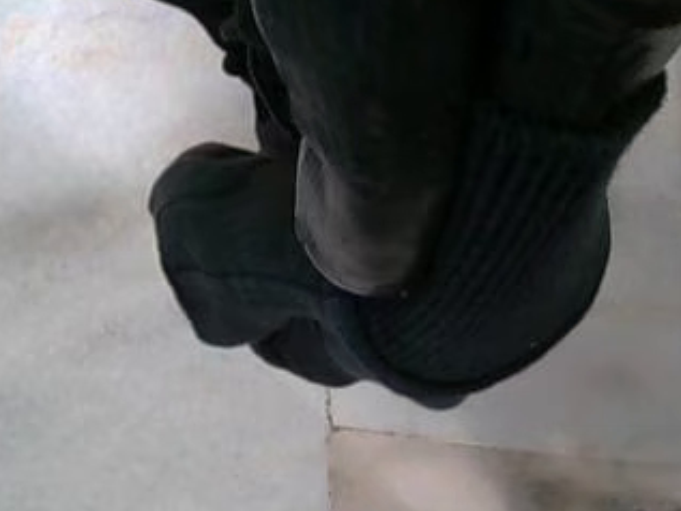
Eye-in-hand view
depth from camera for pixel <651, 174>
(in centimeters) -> 62.8 cm.
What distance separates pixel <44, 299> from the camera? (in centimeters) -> 61.6 cm.
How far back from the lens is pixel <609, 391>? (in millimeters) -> 633 mm.
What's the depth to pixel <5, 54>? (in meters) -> 0.608 m.
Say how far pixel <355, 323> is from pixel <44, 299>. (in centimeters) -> 53.6 cm.
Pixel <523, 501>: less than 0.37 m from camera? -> No.
